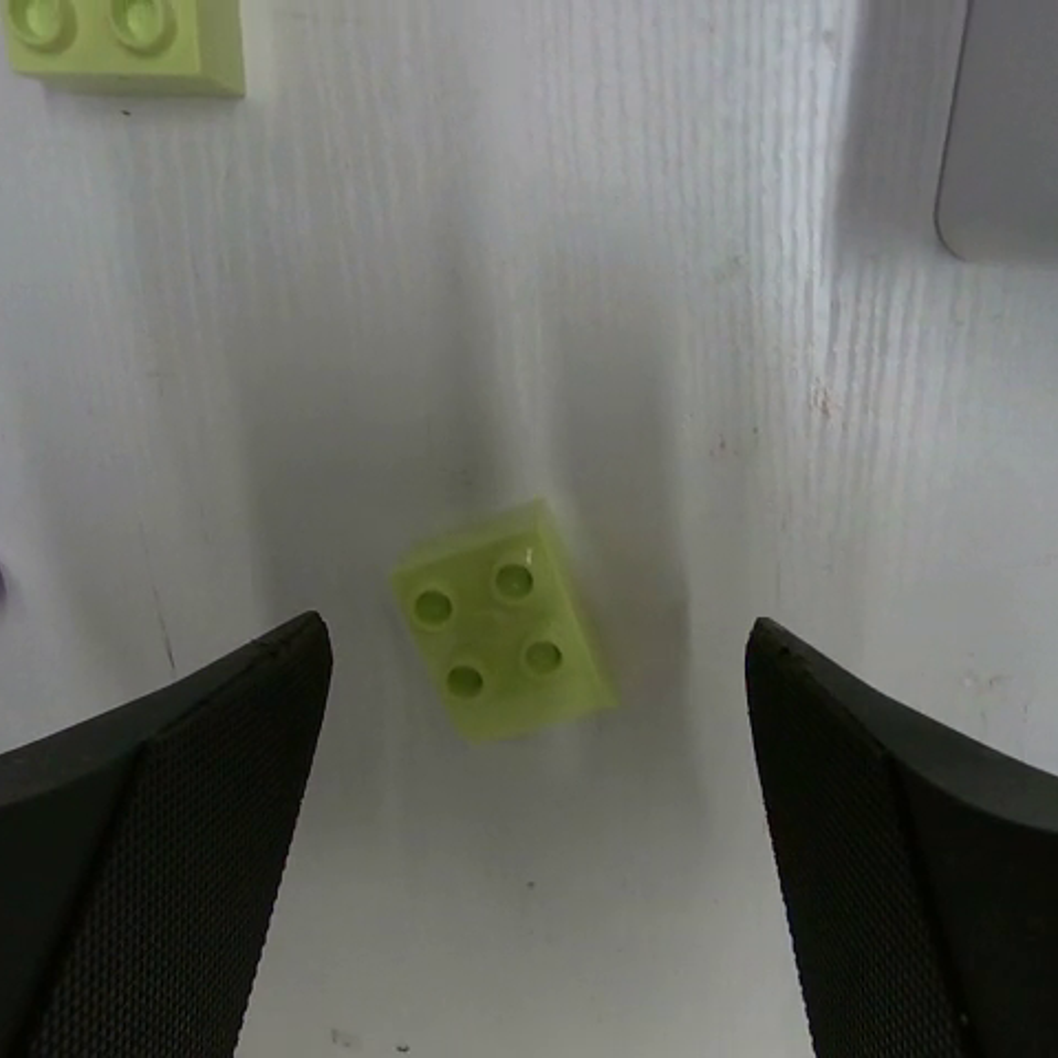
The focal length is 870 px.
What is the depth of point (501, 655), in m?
0.17
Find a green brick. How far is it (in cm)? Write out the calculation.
Location: (492, 611)
Opposite edges: (465, 532), (535, 727)
Size in pixels = √((535 - 465)² + (727 - 532)²) = 207 px
Physical size ≈ 4.1 cm
Distance = focal length · physical size / size in pixels = 870 · 4.1 / 207 = 17.2 cm
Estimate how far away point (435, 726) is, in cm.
19.4
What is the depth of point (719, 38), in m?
0.15
